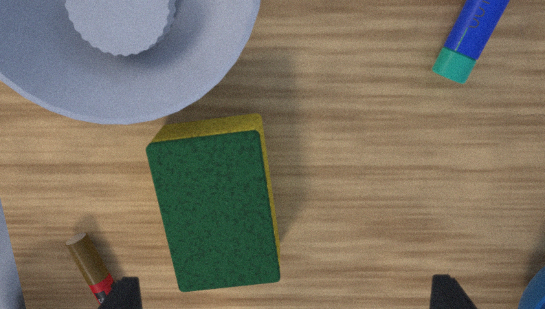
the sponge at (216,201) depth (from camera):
24.3cm
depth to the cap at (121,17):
22.6cm
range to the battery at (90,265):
28.7cm
